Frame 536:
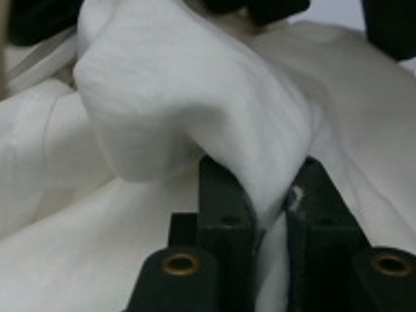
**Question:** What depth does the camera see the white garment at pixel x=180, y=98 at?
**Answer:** about 94 millimetres

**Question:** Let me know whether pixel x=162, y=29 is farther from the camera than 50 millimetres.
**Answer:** yep

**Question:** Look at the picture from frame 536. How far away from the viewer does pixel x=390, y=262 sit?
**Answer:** about 73 millimetres

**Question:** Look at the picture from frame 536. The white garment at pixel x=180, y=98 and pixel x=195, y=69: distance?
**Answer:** about 6 millimetres

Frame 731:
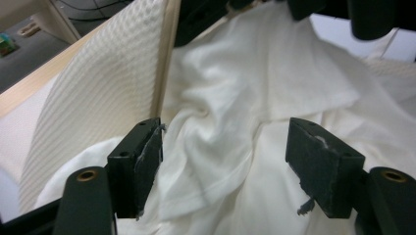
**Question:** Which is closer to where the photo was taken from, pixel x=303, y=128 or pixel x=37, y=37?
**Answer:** pixel x=303, y=128

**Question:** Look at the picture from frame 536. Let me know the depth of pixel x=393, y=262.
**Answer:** about 73 millimetres

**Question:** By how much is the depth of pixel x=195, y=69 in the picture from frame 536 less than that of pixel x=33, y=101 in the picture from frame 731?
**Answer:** 259 millimetres

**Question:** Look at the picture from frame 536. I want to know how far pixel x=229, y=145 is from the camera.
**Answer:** about 95 millimetres

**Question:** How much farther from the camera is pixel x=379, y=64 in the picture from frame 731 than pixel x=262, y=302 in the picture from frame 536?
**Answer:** 228 millimetres

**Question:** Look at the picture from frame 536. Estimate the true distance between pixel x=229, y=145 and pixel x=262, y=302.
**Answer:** about 30 millimetres

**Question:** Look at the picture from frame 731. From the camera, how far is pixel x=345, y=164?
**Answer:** about 66 millimetres

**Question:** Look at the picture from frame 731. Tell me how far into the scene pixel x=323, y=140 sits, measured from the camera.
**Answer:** about 77 millimetres

